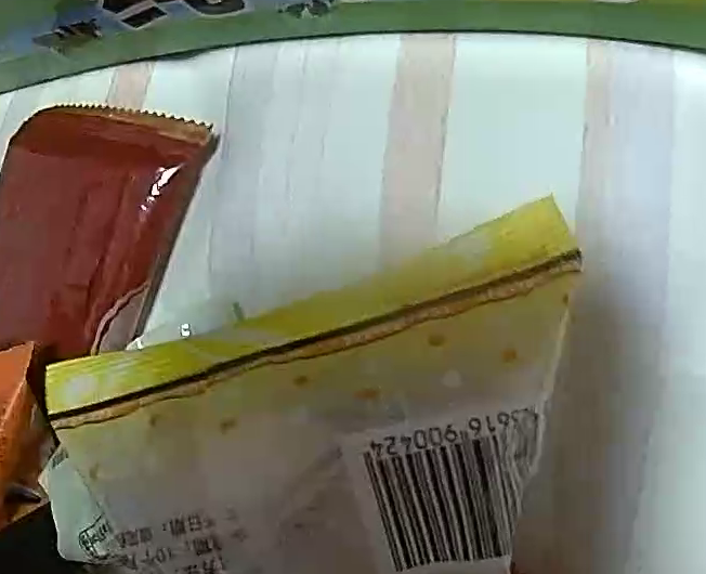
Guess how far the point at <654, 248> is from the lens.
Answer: 12.2 cm
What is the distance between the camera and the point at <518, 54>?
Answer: 13.8 cm
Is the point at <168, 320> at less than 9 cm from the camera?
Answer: no
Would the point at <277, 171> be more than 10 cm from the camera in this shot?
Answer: yes
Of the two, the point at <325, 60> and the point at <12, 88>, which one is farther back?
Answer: the point at <12, 88>
